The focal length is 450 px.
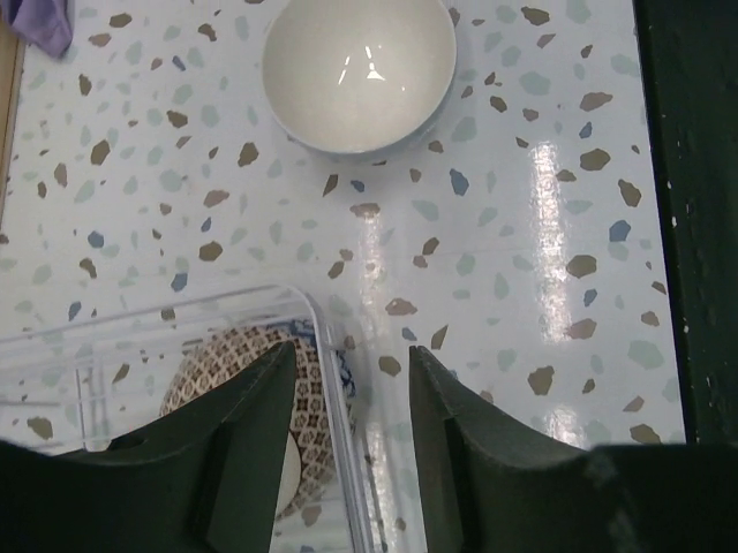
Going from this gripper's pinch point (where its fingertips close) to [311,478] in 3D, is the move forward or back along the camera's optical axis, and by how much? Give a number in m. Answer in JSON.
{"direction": "forward", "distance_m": 0.081}

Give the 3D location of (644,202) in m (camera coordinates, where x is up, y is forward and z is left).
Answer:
(0.050, 0.285, -0.171)

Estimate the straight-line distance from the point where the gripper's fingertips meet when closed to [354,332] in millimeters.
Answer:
160

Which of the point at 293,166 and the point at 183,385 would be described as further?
the point at 293,166

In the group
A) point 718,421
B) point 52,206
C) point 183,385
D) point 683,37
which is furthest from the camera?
point 52,206

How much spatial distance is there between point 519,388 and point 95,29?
0.436 metres

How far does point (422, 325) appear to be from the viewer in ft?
0.987

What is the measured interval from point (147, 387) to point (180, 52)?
26.2cm

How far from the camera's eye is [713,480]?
32mm

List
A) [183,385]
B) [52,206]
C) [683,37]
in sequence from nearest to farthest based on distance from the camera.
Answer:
1. [183,385]
2. [683,37]
3. [52,206]

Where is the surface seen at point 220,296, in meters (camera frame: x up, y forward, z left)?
(-0.012, 0.327, 0.113)

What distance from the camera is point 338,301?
0.312 metres

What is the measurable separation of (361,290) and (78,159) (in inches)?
10.16

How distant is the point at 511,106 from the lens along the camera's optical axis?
306mm

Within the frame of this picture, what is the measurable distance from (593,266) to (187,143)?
0.306 metres

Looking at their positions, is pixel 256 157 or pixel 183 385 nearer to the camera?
pixel 183 385

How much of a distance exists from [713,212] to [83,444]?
1.517 ft

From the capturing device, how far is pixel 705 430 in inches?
10.42

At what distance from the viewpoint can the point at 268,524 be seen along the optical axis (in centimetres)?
10.8

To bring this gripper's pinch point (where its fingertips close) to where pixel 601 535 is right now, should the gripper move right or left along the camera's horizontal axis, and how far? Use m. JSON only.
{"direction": "right", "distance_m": 0.025}

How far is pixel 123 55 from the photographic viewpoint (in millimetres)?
363

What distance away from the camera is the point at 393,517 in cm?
29.1

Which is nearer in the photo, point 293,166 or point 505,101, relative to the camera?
point 505,101

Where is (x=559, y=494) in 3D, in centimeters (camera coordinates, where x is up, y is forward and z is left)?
(-1.9, 4.0, -1.7)

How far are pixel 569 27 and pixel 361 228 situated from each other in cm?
19.8

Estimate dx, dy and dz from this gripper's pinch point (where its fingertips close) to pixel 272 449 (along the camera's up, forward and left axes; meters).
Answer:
(-0.018, -0.036, 0.018)

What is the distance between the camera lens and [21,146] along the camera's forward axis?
1.214ft
